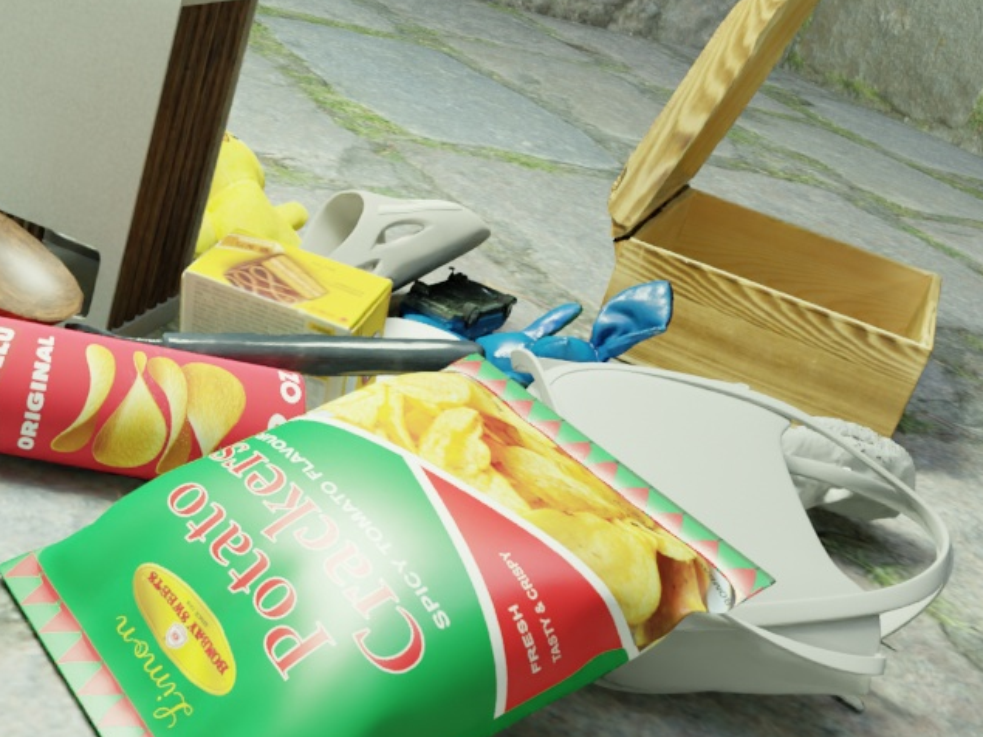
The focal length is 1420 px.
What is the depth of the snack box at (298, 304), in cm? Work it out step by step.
Endpoints: (179, 298), (359, 381)
True size ≈ 11.4 cm
Apparent size = √((359 − 179)² + (381 − 298)²) = 198 px
Depth = focal length × true size / apparent size = 1420 × 11.4 / 198 = 81.8 cm
